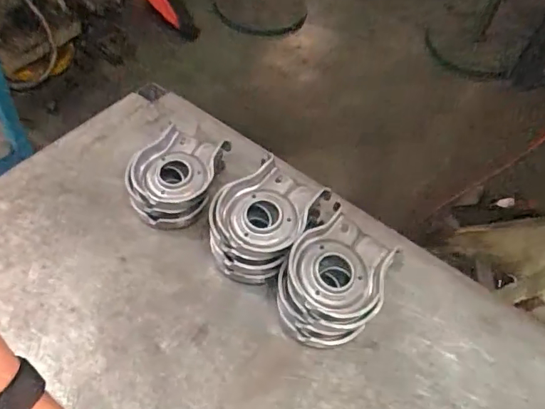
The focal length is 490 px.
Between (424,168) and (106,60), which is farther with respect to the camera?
(106,60)

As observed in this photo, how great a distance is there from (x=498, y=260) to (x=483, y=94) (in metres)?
0.746

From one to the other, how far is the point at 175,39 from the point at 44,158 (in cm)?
172.1

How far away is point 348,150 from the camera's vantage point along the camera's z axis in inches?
76.88

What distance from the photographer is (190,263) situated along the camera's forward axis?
23.62 inches

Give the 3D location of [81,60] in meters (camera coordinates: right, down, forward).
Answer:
(-0.791, -0.594, 1.993)

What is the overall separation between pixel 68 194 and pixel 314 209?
12.99 inches

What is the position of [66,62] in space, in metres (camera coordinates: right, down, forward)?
(-0.823, -0.568, 1.919)

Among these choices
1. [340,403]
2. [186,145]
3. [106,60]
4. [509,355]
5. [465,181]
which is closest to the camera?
[340,403]

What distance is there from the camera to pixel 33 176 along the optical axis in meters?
0.658

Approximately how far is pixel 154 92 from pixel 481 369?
610 millimetres

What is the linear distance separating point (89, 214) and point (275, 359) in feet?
0.992

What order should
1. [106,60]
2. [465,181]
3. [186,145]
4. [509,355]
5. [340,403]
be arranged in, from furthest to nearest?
1. [106,60]
2. [465,181]
3. [186,145]
4. [509,355]
5. [340,403]

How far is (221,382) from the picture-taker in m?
0.515

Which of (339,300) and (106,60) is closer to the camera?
(339,300)

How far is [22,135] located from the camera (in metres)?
1.433

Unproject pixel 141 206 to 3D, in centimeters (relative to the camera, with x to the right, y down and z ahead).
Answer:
(-16.6, 0.2, 61.1)

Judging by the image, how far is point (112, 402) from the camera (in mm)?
491

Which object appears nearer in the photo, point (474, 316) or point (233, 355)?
point (233, 355)

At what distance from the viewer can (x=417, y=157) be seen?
5.859 ft

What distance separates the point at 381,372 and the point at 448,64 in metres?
1.667

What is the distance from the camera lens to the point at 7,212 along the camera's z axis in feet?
2.023

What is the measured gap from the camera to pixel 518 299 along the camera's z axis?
0.665 m
